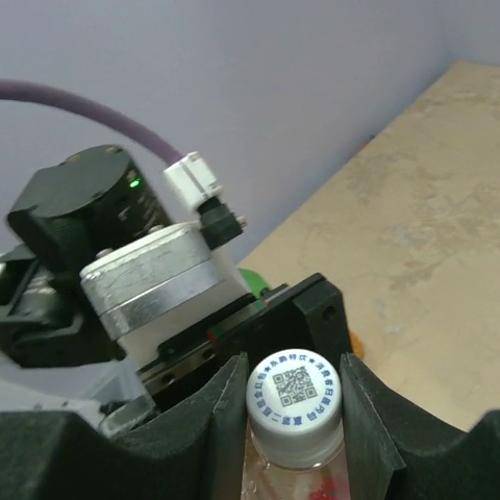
Prompt: Check the length of the white cap located at 295,391. (in centimeters) A rough figure will do.
Response: Approximately 3 cm.

Prompt: To pick up the white cap located at 295,391, how wide is it across? (in centimeters) A rough figure will do.
Response: Approximately 2 cm.

